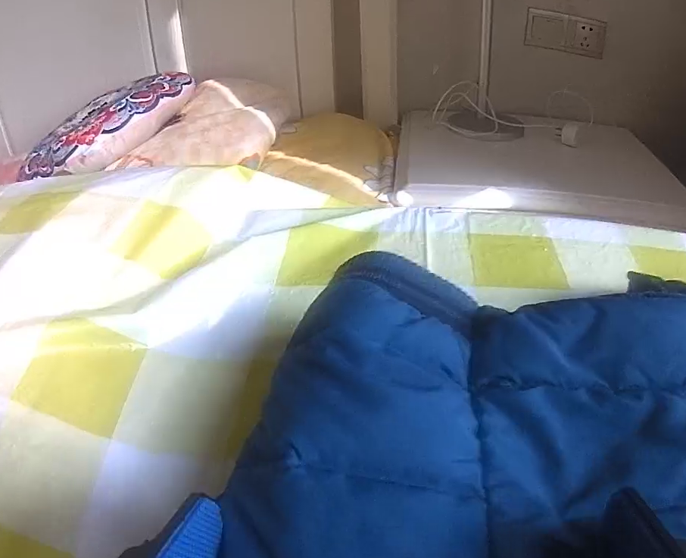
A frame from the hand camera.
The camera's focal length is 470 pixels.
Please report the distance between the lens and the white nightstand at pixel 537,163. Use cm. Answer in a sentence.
The camera sees the white nightstand at pixel 537,163 at a depth of 71.4cm.

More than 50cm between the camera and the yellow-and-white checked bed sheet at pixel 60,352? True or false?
false

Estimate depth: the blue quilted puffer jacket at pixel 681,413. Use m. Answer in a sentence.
The camera sees the blue quilted puffer jacket at pixel 681,413 at a depth of 0.112m.

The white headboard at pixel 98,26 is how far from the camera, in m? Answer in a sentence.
The white headboard at pixel 98,26 has a depth from the camera of 0.847m.

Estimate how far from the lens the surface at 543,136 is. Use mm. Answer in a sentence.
Along the camera's viewing axis, the surface at 543,136 is 808mm out.

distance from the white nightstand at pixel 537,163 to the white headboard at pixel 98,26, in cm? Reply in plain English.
Straight-line distance, the white nightstand at pixel 537,163 to the white headboard at pixel 98,26: 97.6cm.

